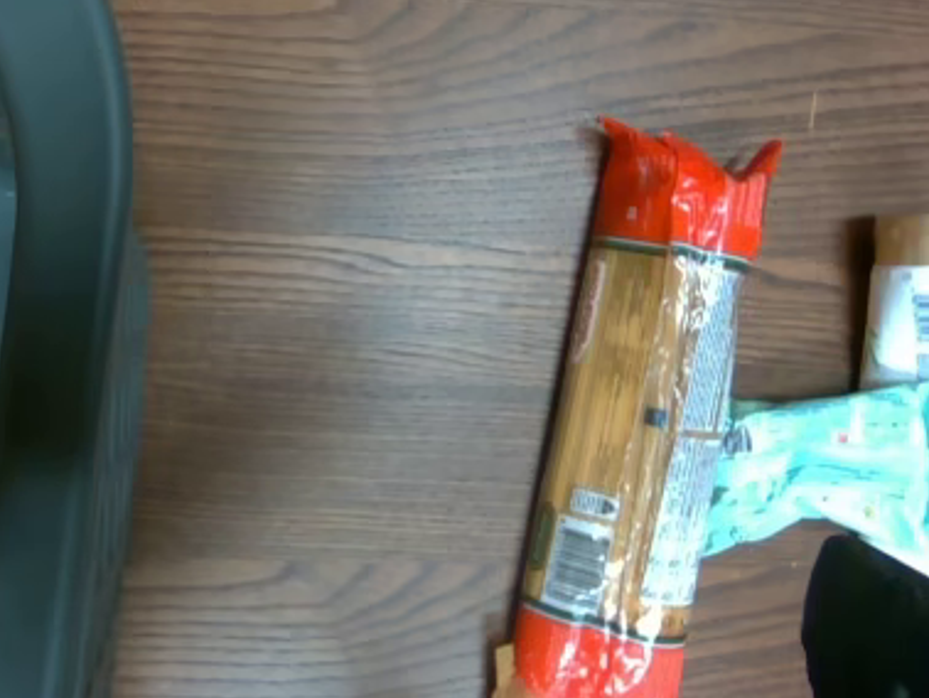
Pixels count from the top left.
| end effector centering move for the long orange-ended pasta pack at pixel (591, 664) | Right 105 mm, then down 251 mm. |
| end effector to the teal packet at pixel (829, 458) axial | 242 mm. |
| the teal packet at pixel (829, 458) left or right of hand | Right. |
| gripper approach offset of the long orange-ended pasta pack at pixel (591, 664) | 192 mm. |
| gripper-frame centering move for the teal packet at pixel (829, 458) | Right 223 mm, then down 168 mm. |
